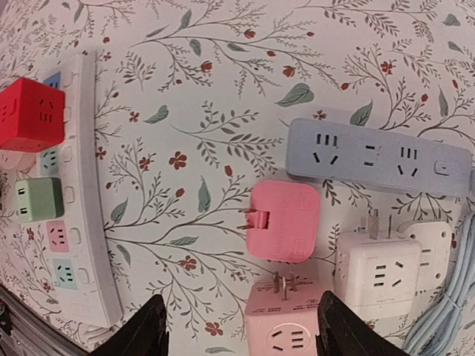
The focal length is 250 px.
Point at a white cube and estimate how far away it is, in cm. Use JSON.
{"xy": [378, 274], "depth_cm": 14.4}
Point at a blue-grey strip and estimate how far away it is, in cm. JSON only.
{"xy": [378, 157], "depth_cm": 17.3}
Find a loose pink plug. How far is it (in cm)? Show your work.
Pixel: (283, 221)
Edges: (277, 261), (286, 182)
Span in pixels = √((286 - 277)² + (261 - 182)²) = 80 px
True span ≈ 6.4 cm
Depth = focal length · true span / span in pixels = 250 · 6.4 / 80 = 20.0 cm
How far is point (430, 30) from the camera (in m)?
0.187
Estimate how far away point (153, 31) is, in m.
0.236
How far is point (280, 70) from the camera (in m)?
0.214
